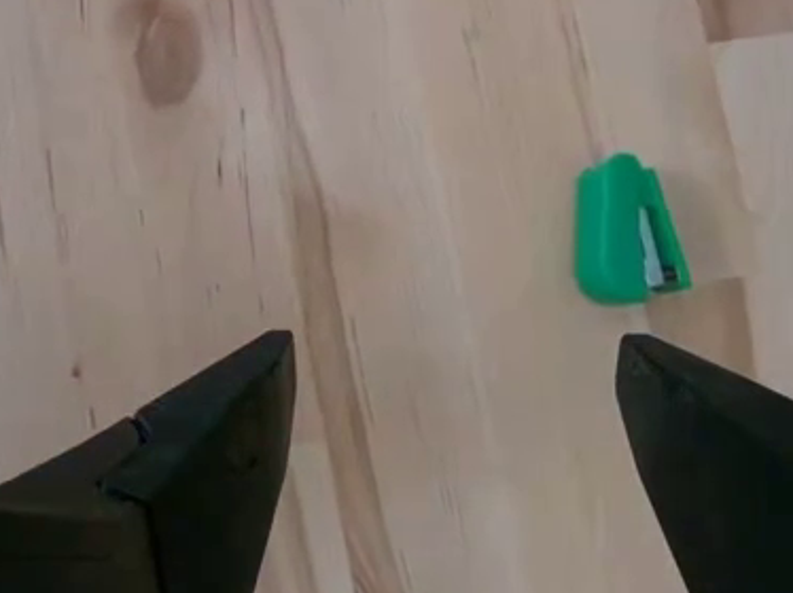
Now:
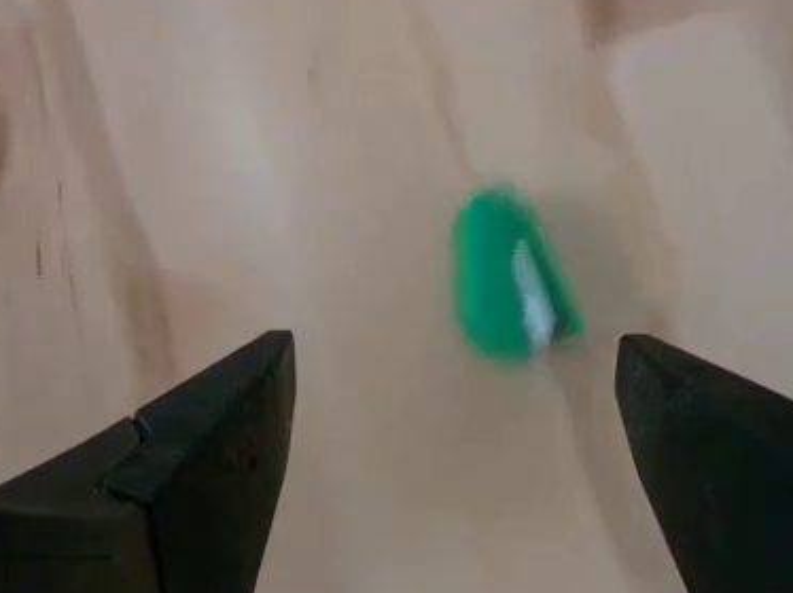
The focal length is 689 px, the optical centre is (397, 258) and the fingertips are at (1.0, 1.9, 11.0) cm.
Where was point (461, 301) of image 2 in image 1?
[581, 251]
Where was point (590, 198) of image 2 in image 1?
[695, 173]
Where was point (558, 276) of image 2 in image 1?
[668, 237]
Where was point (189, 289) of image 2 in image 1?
[350, 214]
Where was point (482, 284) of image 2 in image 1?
[608, 238]
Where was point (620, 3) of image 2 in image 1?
[735, 8]
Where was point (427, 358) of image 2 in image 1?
[545, 298]
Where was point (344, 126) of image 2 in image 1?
[493, 88]
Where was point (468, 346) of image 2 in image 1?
[579, 292]
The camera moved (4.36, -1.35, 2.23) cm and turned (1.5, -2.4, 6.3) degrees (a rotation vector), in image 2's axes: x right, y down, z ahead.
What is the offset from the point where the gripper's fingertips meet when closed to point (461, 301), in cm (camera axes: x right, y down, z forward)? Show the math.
Match in image 1: (581, 251)
Lens distortion: small
With the camera's turn undone = (581, 251) rotated by (-1.5, 2.4, -6.3) degrees = (611, 247)
Parallax in x = 611 - 461 = 150 px
Pixels from centre = 611 - 397 = 214 px
Depth = (focal length * move right - pixels from centre * move ahead) / parallax = (689 * 4.36 - 214 * 2.23) / 150 = (3004.04 - 477.22) / 150 = 2526.82 / 150 = 16.8 cm
Right of the camera = (x - centre x) * depth / focal length = (461 - 397) * 16.8 / 689 = 1.6 cm
Down from the camera = (y - centre y) * depth / focal length = (301 - 258) * 16.8 / 689 = 1.0 cm
Offset = (right, down, depth) - fingertips = (1.6, 1.0, 16.8) - (1.0, 1.9, 11.0) = (0.6, -0.9, 5.8) cm
If I closed now, would that point be between the fingertips? no
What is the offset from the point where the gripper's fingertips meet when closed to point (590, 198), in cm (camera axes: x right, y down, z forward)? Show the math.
Match in image 1: (695, 173)
Lens distortion: small
With the camera's turn undone = (695, 173) rotated by (-1.5, 2.4, -6.3) degrees = (718, 156)
Parallax in x = 718 - 590 = 128 px
Pixels from centre = 718 - 397 = 321 px
Depth = (focal length * move right - pixels from centre * move ahead) / parallax = (689 * 4.36 - 321 * 2.23) / 128 = (3004.04 - 715.83) / 128 = 2288.21 / 128 = 17.9 cm
Right of the camera = (x - centre x) * depth / focal length = (590 - 397) * 17.9 / 689 = 5.0 cm
Down from the camera = (y - centre y) * depth / focal length = (198 - 258) * 17.9 / 689 = -1.6 cm
Offset = (right, down, depth) - fingertips = (5.0, -1.6, 17.9) - (1.0, 1.9, 11.0) = (4.0, -3.5, 6.9) cm
If I closed now, would that point be between the fingertips? no
